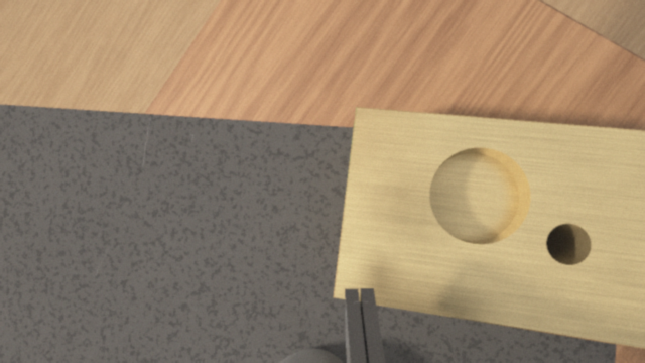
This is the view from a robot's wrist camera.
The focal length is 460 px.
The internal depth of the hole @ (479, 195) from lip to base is 0.020 meters.
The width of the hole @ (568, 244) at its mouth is 0.016 meters.
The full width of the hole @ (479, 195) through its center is 0.040 meters.
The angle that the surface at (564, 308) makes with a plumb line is 90 deg.
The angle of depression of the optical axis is 79 deg.
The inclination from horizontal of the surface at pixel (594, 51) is 0 deg.
